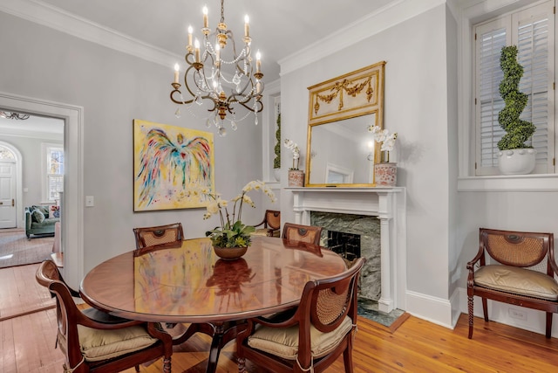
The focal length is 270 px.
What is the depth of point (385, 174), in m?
2.592
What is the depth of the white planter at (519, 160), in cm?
233.4
